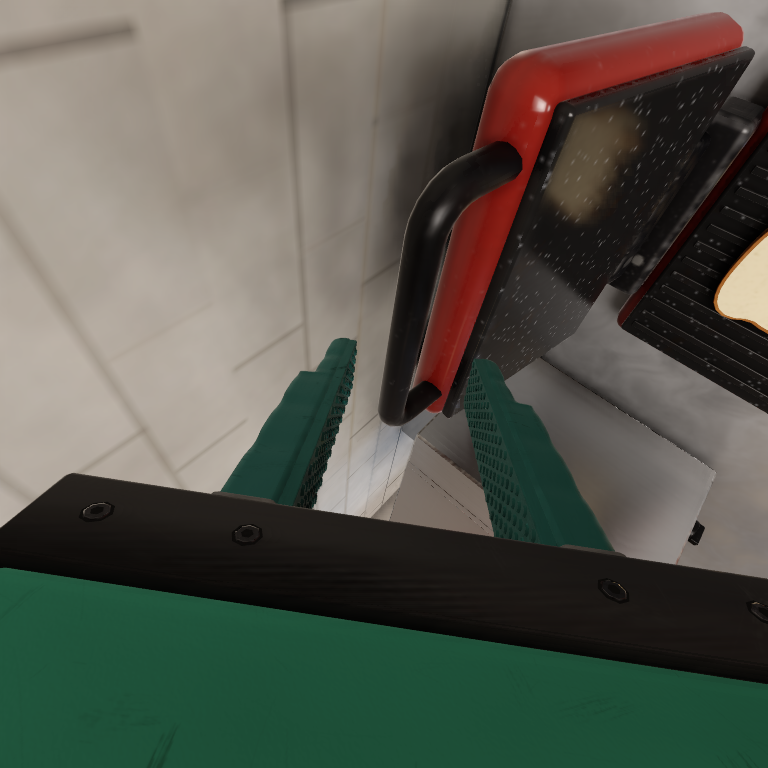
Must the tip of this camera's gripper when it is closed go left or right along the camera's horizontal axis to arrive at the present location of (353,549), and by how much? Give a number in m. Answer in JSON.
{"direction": "left", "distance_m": 0.018}

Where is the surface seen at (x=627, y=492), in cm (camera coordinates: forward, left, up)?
(56.1, -30.6, -13.6)

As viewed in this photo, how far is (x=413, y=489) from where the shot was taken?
685mm

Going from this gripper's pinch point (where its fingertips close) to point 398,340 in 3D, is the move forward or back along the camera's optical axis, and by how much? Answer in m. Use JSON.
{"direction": "forward", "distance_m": 0.074}

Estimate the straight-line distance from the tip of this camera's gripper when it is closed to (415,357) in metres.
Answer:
0.09

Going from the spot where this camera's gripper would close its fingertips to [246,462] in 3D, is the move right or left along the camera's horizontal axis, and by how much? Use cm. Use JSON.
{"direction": "left", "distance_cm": 4.5}

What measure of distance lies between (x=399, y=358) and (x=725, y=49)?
0.29 meters

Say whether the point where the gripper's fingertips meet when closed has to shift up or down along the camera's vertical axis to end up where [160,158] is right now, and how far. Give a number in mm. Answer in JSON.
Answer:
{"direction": "up", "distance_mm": 139}

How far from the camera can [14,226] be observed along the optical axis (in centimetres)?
24.7

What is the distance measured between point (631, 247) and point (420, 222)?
31.1 centimetres

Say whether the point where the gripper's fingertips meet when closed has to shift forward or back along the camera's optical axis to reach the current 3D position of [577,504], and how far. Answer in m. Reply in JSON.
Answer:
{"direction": "back", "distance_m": 0.099}

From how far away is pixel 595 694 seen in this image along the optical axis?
0.176ft

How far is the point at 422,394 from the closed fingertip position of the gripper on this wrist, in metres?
0.18

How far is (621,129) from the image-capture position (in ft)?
0.81

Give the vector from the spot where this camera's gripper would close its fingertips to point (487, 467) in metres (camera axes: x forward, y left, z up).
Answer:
(-0.058, -0.022, -0.033)

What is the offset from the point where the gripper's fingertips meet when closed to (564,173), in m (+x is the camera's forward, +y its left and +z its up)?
(0.033, -0.085, 0.108)

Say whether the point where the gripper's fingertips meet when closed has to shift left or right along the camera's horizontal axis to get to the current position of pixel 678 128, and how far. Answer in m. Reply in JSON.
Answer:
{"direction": "right", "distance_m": 0.183}

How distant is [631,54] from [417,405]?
26.4cm

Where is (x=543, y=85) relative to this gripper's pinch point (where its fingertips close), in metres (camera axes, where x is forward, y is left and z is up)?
(0.000, -0.062, 0.134)

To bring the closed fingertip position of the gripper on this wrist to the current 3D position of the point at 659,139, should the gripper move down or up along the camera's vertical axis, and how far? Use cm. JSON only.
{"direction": "up", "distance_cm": 15.3}
